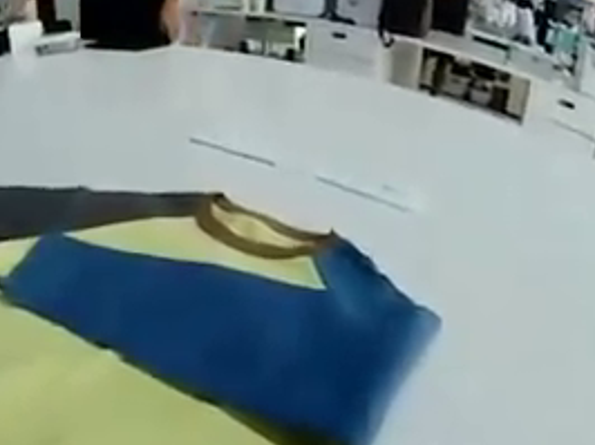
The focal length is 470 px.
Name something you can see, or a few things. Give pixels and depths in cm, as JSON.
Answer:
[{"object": "brown collar", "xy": [260, 231], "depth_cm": 41.4}, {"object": "white table", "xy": [511, 231], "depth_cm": 50.6}, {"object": "black sleeve", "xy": [7, 213], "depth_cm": 40.1}, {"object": "blue sleeve", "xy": [220, 332], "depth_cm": 29.5}]

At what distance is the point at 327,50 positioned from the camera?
2409 mm

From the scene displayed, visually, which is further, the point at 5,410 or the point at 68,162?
the point at 68,162

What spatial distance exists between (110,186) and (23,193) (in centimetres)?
9.6

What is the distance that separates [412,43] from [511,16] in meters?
3.164

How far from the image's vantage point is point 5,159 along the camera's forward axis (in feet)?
1.708

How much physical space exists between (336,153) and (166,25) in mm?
1198

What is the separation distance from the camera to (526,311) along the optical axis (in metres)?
0.378

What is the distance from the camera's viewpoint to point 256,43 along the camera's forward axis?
3071mm

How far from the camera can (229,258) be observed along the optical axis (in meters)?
0.372

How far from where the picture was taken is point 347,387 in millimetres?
263

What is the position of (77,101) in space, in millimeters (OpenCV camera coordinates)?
(-370, -223, 746)

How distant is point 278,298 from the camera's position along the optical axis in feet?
1.094

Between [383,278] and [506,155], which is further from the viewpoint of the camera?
[506,155]

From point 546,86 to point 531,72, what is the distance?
107mm

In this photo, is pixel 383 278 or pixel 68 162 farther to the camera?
pixel 68 162

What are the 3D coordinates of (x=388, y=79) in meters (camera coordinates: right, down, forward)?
(0.520, -0.776, 2.484)

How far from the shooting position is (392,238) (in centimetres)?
44.8
